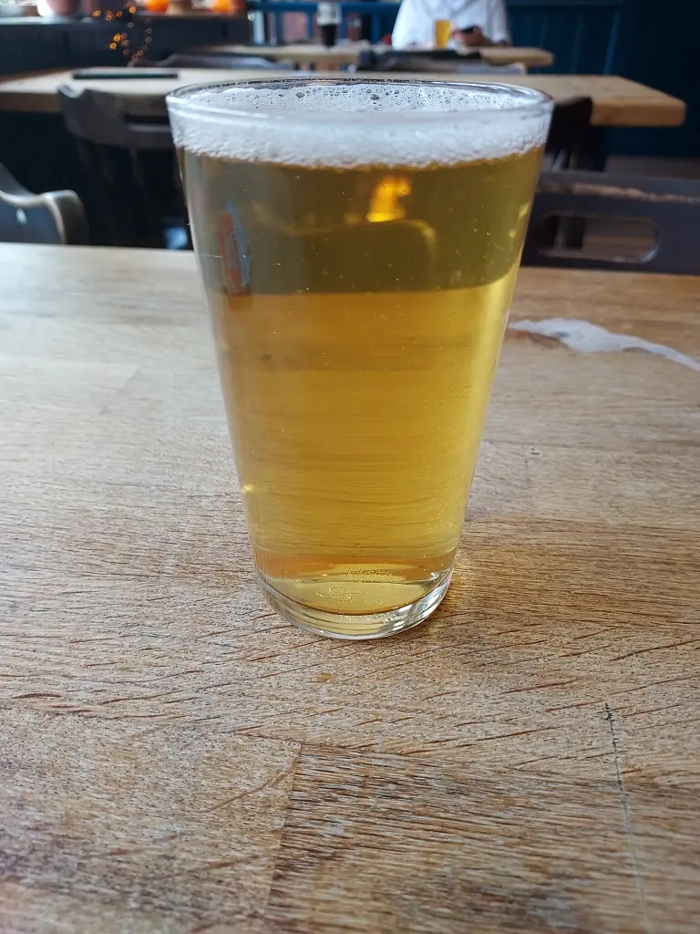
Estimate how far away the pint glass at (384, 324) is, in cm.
19.5
